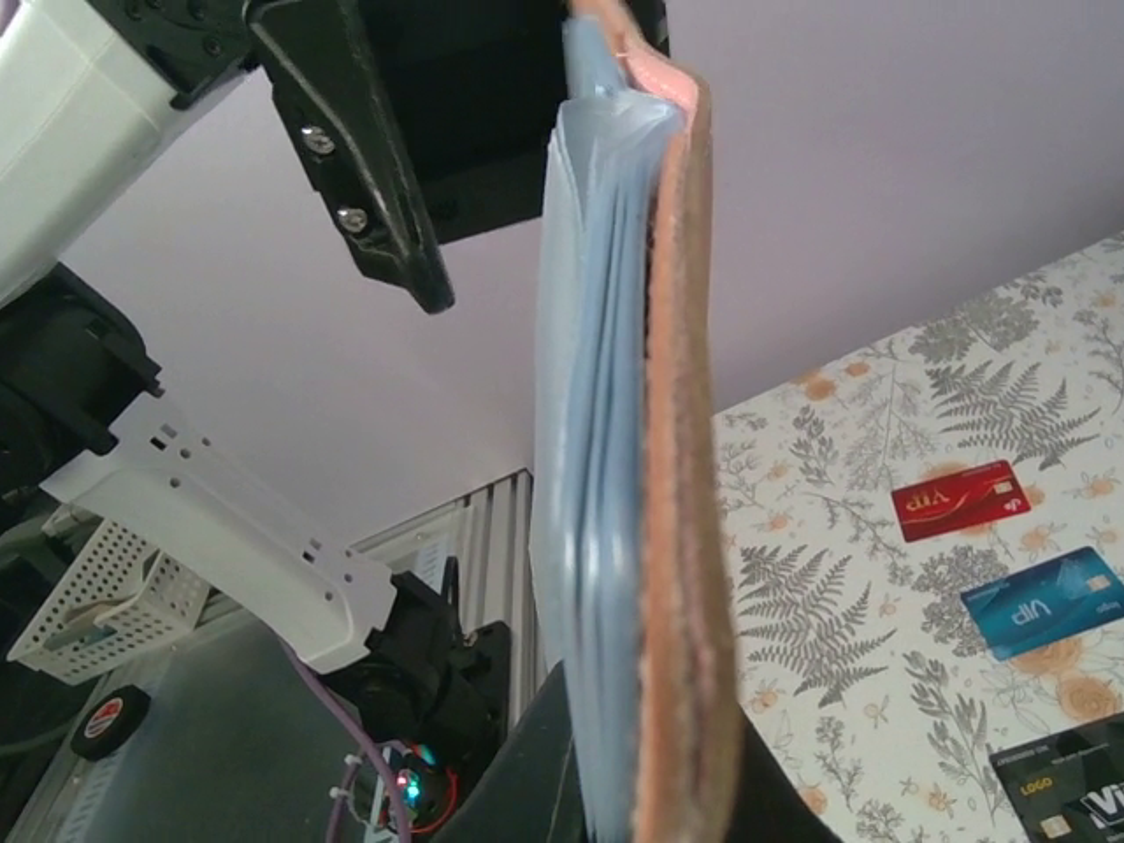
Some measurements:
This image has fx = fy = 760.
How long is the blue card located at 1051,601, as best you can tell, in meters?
About 0.084 m, I think.
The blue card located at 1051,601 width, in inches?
Roughly 1.9 in.
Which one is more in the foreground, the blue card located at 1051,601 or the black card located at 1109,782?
The black card, I think.
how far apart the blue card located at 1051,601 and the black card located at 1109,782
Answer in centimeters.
Somewhere around 11.0 cm.
